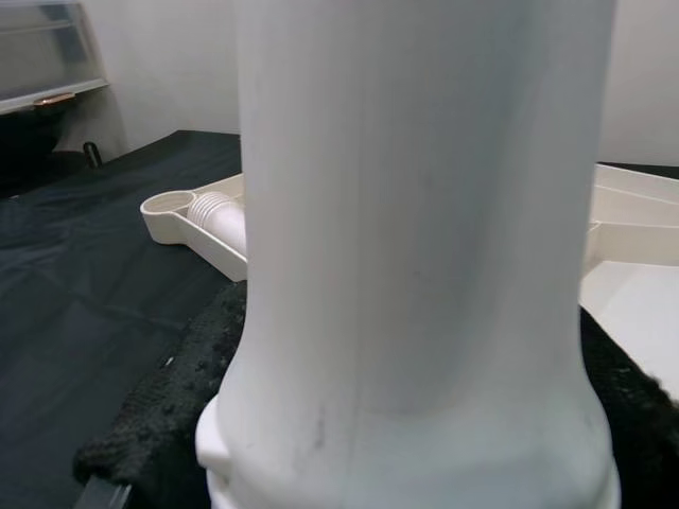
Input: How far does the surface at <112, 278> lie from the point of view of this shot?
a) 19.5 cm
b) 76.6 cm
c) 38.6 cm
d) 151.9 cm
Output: c
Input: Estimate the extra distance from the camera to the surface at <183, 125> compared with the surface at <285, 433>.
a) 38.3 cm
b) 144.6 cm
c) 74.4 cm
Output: c
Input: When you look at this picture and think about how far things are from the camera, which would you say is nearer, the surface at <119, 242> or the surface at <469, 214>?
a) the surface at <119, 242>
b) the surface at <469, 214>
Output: b
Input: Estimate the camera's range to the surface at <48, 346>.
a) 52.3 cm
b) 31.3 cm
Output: b
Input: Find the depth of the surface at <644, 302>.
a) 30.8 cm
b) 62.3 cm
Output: a
